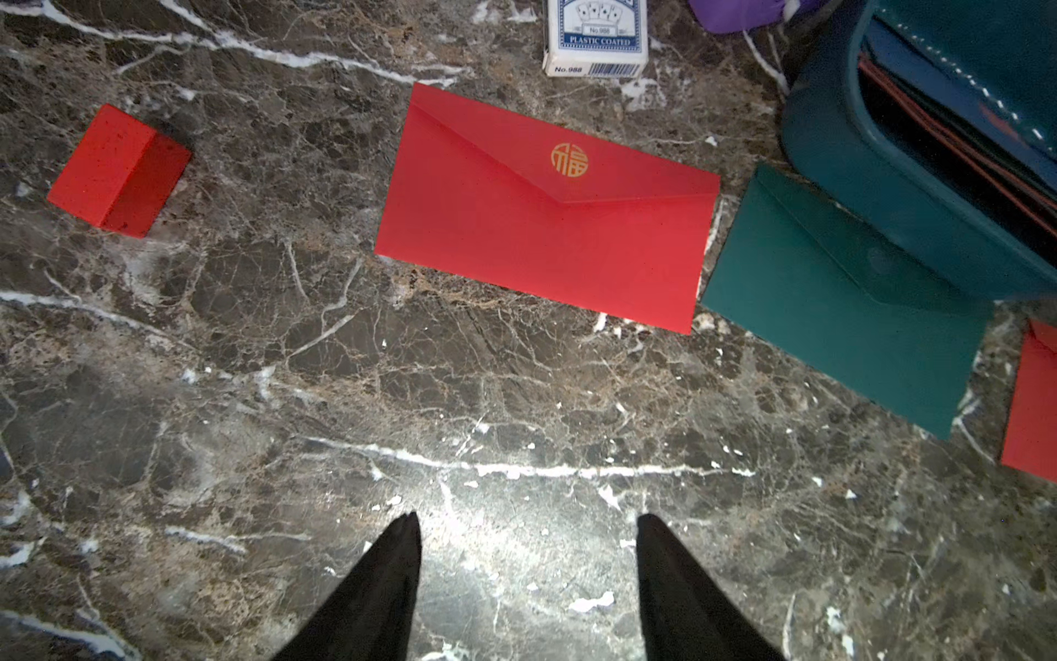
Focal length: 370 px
Question: What width must the gripper clear to close on the red envelope at (523, 205)?
Answer: 10.9 cm

Question: the depth at the green envelope at (812, 281)?
Answer: 27.3 cm

Question: Guess the length of the red envelope at (523, 205).
Answer: 21.9 cm

Question: Give an estimate of the distance between the green envelope at (812, 281) and the small red block at (123, 171).
Answer: 43.9 cm

